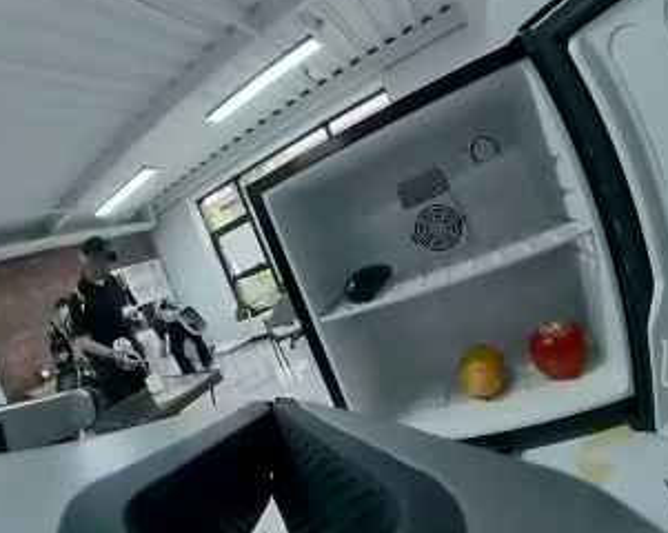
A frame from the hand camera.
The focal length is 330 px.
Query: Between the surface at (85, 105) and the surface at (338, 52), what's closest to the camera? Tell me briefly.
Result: Going with the surface at (85, 105).
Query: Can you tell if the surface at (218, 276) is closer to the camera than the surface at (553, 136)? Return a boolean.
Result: False
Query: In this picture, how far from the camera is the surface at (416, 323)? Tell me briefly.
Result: Somewhere near 0.57 m.
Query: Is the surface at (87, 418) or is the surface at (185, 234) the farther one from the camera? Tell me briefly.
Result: Looks like the surface at (185, 234).
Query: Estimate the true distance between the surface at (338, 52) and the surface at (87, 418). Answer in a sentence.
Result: That's roughly 3.85 m.
